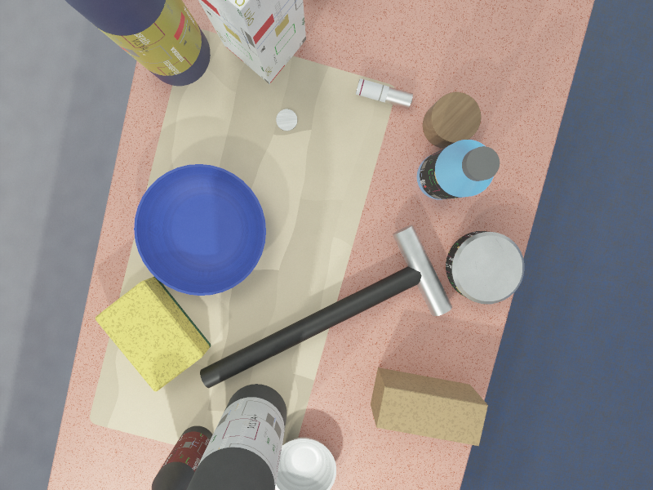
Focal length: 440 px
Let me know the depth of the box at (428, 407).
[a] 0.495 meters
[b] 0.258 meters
a

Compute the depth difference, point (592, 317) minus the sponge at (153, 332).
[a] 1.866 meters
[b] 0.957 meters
b

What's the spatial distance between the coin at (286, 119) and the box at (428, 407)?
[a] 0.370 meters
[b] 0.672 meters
a

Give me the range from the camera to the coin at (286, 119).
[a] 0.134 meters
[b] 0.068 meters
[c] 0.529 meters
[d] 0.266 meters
c

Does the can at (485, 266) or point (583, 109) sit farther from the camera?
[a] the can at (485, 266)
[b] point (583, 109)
b

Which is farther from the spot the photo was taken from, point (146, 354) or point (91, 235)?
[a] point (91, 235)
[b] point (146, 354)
a

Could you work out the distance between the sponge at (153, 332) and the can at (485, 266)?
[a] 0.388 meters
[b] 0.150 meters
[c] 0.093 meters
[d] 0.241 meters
a

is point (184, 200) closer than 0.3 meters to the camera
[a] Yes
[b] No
b

